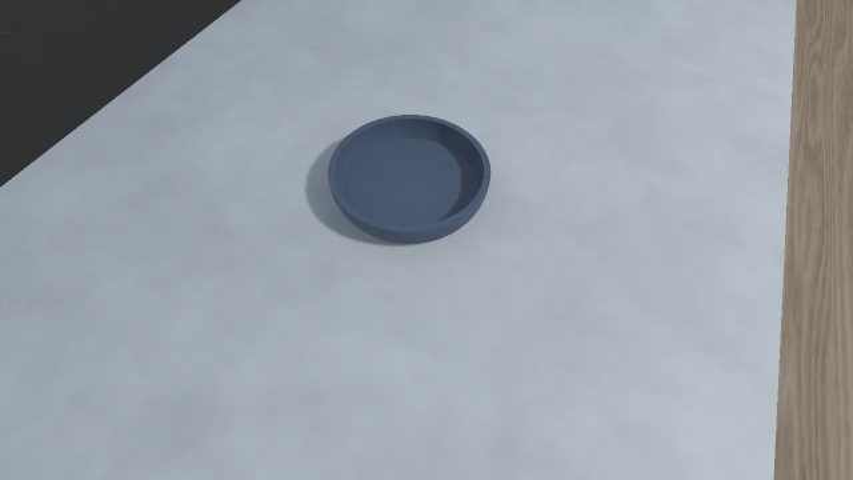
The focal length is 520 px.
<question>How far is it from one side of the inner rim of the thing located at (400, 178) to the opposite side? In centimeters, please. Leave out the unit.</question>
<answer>9</answer>
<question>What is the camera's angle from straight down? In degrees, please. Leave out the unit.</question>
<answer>37</answer>
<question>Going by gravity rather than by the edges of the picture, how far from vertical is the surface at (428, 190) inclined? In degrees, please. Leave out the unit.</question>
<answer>90</answer>
